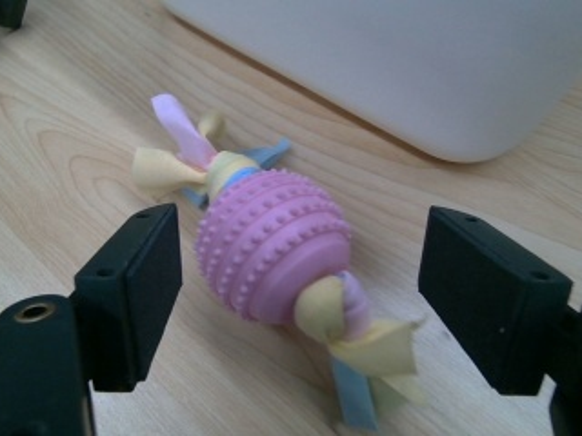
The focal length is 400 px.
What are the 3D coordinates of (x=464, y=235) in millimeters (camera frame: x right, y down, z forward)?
(37, 4, 87)

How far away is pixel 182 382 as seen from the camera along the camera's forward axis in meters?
0.153

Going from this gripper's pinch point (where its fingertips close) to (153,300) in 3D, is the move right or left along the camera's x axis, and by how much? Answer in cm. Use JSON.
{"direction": "left", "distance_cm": 3.1}

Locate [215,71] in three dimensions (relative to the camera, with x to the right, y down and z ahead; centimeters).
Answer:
(-4.6, -8.8, 23.6)

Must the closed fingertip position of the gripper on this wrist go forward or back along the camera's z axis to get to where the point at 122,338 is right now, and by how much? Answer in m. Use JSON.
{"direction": "back", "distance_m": 0.044}

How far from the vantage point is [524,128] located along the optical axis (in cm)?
17.9

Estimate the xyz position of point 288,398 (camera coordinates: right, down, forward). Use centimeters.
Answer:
(-0.1, 6.9, 15.1)

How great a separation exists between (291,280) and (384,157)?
107mm

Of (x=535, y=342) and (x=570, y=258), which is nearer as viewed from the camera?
(x=535, y=342)

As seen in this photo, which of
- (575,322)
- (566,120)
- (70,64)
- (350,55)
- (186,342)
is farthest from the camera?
(70,64)

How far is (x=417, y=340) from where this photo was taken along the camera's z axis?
16.2 centimetres

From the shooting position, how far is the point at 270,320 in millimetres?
134

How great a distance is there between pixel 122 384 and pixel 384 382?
0.085m

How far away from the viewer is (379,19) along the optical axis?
16.6 centimetres

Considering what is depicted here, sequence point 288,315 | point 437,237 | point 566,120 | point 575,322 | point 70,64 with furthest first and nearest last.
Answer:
point 70,64 > point 566,120 > point 288,315 > point 437,237 > point 575,322

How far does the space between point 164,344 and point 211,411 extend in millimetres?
33

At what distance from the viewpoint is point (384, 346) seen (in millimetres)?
120

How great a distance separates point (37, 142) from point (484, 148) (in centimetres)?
23.1

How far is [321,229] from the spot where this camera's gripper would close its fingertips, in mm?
17

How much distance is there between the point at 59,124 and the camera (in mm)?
216

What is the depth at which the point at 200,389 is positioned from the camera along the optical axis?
6.00 inches

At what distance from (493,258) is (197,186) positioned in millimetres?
120

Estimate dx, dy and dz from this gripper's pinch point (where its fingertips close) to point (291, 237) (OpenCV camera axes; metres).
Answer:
(-0.002, -0.001, 0.010)

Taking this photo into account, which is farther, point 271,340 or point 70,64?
point 70,64

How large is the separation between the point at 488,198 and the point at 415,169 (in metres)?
0.036

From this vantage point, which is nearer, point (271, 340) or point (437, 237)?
point (437, 237)

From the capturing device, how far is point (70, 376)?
0.051 metres
